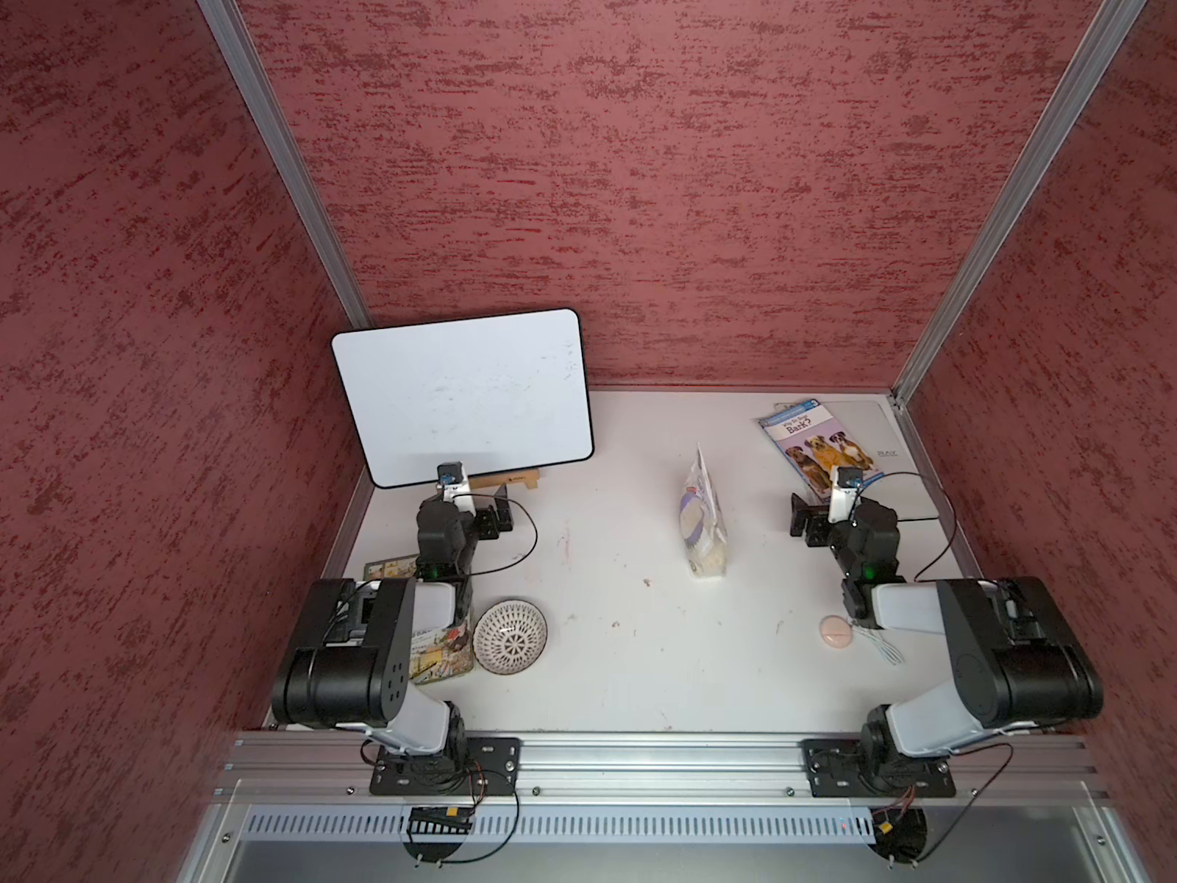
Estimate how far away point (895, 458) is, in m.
1.121
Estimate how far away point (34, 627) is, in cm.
50.6
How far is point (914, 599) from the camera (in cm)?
61.0
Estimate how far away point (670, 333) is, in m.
1.152
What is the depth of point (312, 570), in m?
0.961
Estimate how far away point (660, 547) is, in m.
0.974
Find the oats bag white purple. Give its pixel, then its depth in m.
(704, 536), 0.868 m
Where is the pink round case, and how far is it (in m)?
(836, 630), 0.872 m
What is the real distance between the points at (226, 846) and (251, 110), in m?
1.028
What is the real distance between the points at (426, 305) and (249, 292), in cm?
34.6
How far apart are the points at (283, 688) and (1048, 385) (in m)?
1.088
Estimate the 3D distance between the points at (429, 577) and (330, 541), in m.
0.412
